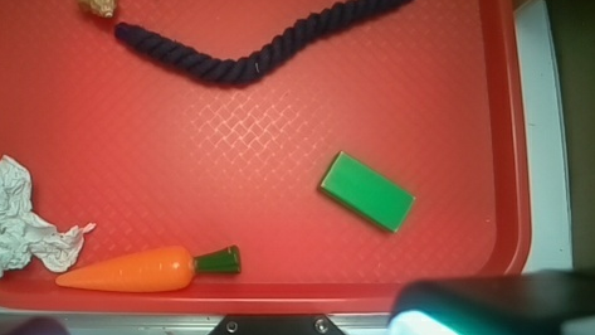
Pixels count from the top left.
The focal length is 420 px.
Whats the length of the green block
[1] 0.062 m [2] 0.013 m [3] 0.028 m
1
Between the whole tray at (234, 159) and the green block at (366, 190), what's the distance?
[1] 0.184 m [2] 0.093 m
2
how wide would u say the green block is
[1] 0.068 m [2] 0.031 m
2
Report the depth value at the whole tray.
[1] 0.102 m [2] 0.060 m [3] 0.173 m [4] 0.293 m
4
